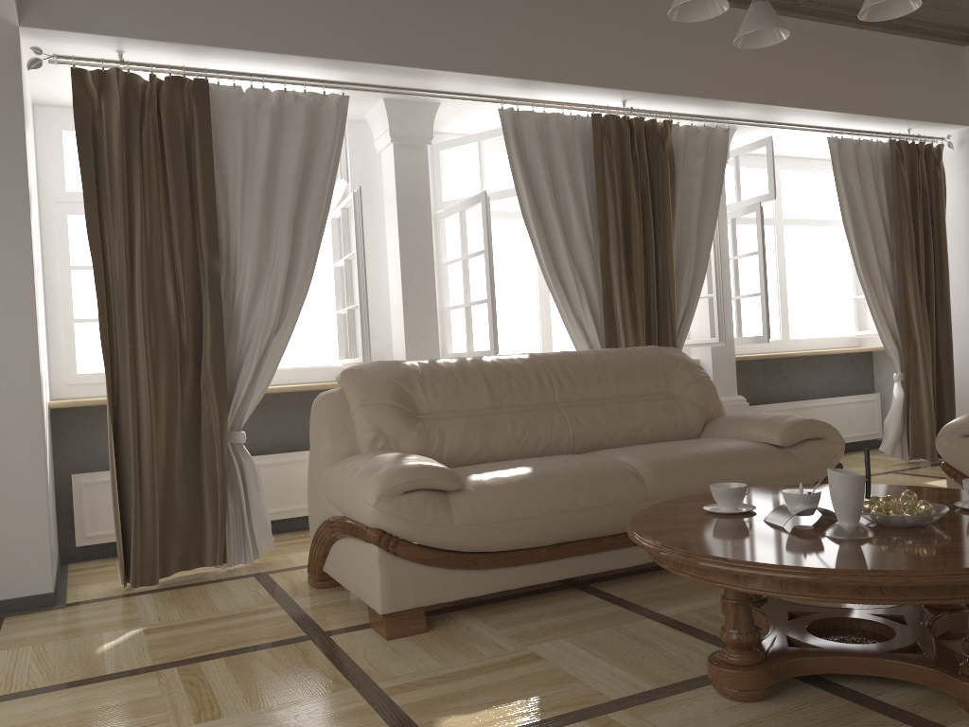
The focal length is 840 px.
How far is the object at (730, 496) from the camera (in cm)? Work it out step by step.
Edges: (709, 487), (747, 487)
Actual span ≈ 11.1 cm
Span in the image = 747 − 709 = 38 px
Depth = focal length × actual span ÷ span in the image = 840 × 11.1 ÷ 38 = 245.4 cm
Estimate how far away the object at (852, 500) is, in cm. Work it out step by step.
Edges: (849, 470), (849, 540)
Actual span ≈ 17.1 cm
Span in the image = 540 − 470 = 70 px
Depth = focal length × actual span ÷ span in the image = 840 × 17.1 ÷ 70 = 205.2 cm
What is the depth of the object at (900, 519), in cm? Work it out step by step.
Edges: (863, 517), (947, 506)
Actual span ≈ 21.7 cm
Span in the image = √((947 − 863)² + (517 − 506)²) = 85 px
Depth = focal length × actual span ÷ span in the image = 840 × 21.7 ÷ 85 = 214.4 cm
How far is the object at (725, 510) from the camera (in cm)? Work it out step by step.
Edges: (703, 508), (755, 508)
Actual span ≈ 15.3 cm
Span in the image = 755 − 703 = 52 px
Depth = focal length × actual span ÷ span in the image = 840 × 15.3 ÷ 52 = 247.2 cm
